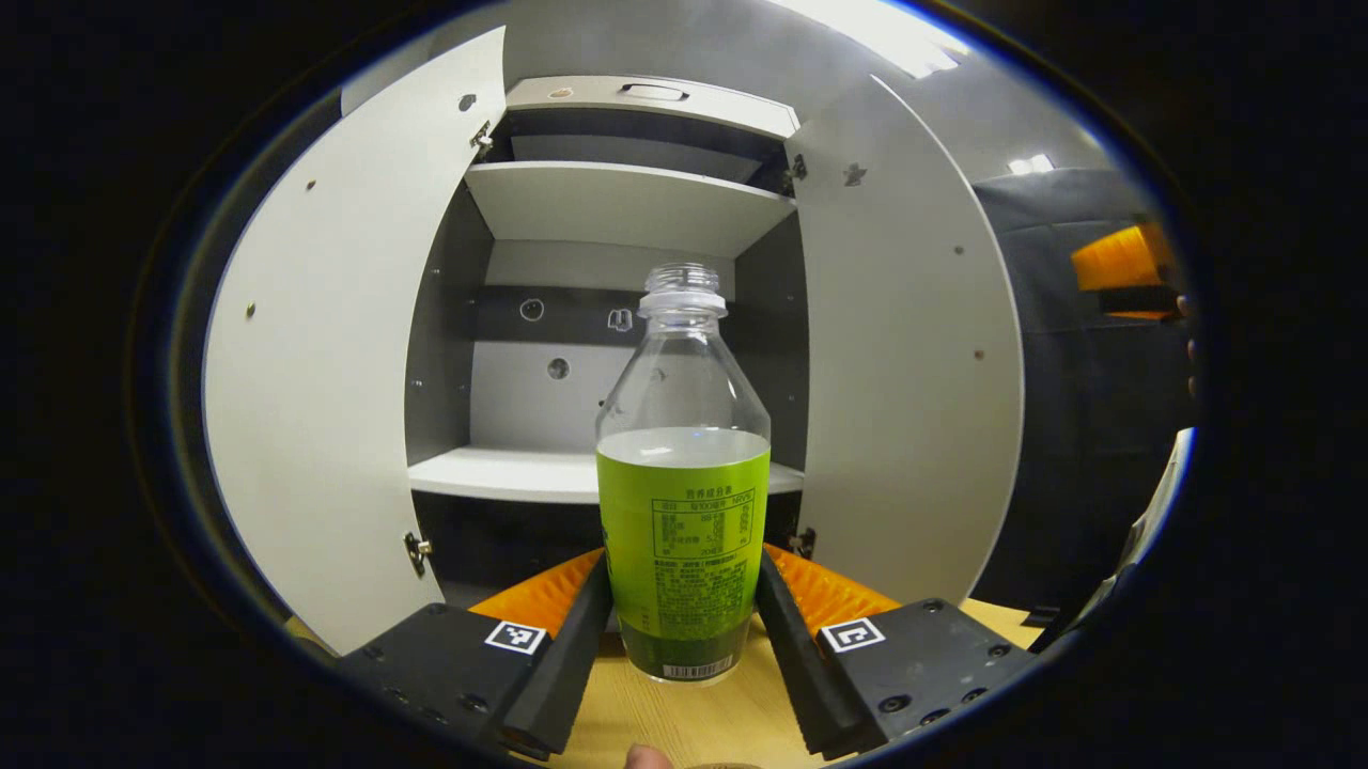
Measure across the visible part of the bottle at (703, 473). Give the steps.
Physical size ≈ 5.4 cm
Endpoints: (597, 473), (768, 473)
Size in the image = 768 − 597 = 171 px
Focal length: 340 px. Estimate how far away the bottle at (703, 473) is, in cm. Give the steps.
Depth = focal length × physical size / size in the image = 340 × 5.4 / 171 = 10.7 cm
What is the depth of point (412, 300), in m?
0.269
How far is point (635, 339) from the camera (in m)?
0.634
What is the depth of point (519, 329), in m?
0.570
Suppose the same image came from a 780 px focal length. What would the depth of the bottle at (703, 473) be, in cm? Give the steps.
Depth = focal length × physical size / size in the image = 780 × 5.4 / 171 = 24.6 cm
